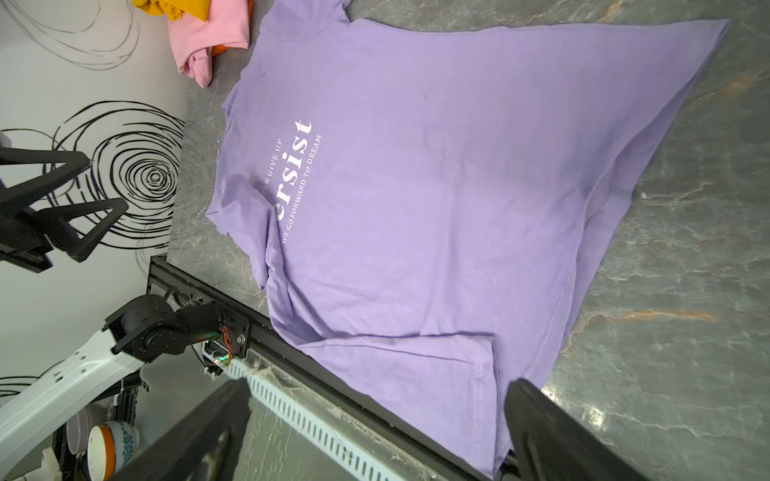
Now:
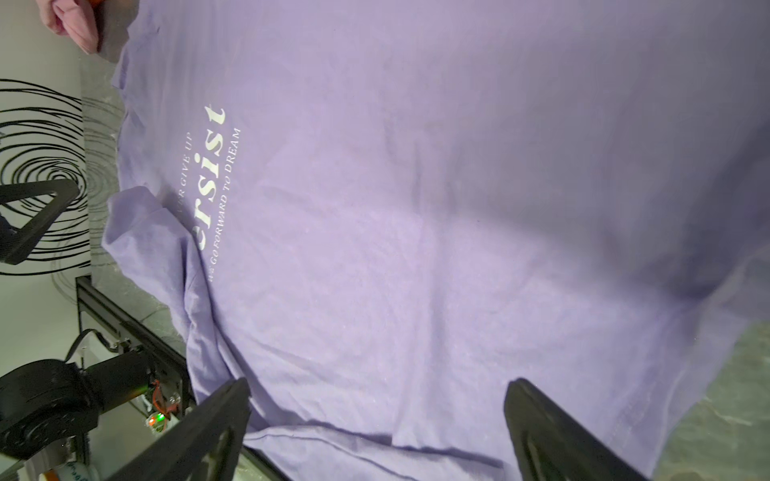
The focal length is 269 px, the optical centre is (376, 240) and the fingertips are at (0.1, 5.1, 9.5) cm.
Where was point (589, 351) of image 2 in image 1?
[542, 250]
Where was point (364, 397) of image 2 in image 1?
[401, 308]
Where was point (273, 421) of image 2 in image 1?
[329, 336]
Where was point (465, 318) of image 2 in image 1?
[470, 242]
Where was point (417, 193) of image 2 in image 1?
[442, 168]
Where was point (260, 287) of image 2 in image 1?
[325, 242]
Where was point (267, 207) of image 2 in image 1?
[337, 185]
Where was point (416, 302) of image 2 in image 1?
[439, 236]
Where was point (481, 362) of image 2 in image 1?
[480, 269]
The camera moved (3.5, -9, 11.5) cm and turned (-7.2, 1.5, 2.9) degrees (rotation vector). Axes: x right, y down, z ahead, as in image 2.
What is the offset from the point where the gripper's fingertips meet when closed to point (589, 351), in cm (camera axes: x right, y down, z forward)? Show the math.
Match in image 1: (542, 250)
Lens distortion: small
Corrected for the turn = (542, 250) rotated by (7.2, -1.5, -2.9) degrees = (533, 208)
Parallax in y = 208 - 351 = -143 px
Pixels from centre = 208 - 240 = -32 px
Depth = (focal length * move down - pixels from centre * move ahead) / parallax = (269 * (-9) - (-32) * 11.5) / (-143) = (-2421 - (-368)) / (-143) = -2053 / (-143) = 14.4 cm
Right of the camera ~ 11.4 cm
Down from the camera ~ 5.5 cm
Offset = (right, down, depth) - fingertips = (11.4, 5.5, 14.4) - (0.1, 5.1, 9.5) = (11.3, 0.4, 4.9) cm
If I closed now, would that point be between the fingertips? no
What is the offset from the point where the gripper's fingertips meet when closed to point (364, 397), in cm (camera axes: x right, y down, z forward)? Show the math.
Match in image 1: (401, 308)
Lens distortion: small
Corrected for the turn = (401, 308) rotated by (7.2, -1.5, -2.9) degrees = (396, 272)
Parallax in y = 272 - 397 = -125 px
Pixels from centre = 272 - 240 = 32 px
Depth = (focal length * move down - pixels from centre * move ahead) / parallax = (269 * (-9) - 32 * 11.5) / (-125) = (-2421 - 368) / (-125) = -2789 / (-125) = 22.3 cm
Right of the camera ~ -1.0 cm
Down from the camera ~ 12.2 cm
Offset = (right, down, depth) - fingertips = (-1.0, 12.2, 22.3) - (0.1, 5.1, 9.5) = (-1.1, 7.1, 12.8) cm
If I closed now, would that point be between the fingertips? no
